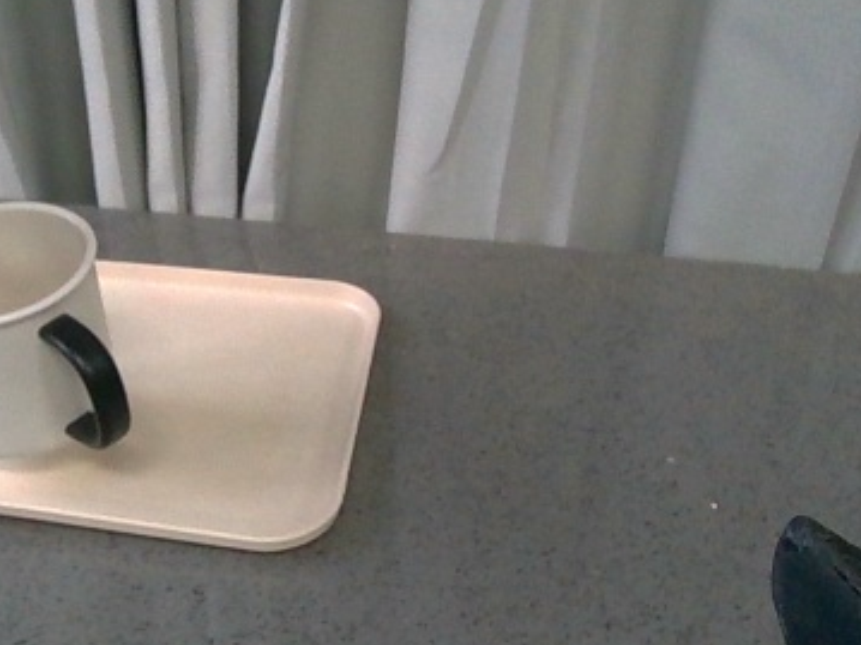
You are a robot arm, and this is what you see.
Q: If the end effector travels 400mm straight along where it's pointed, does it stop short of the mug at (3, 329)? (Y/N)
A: N
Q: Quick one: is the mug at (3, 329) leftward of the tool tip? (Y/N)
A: Y
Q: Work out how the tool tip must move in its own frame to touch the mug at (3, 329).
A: left by 135mm / down by 134mm / forward by 274mm
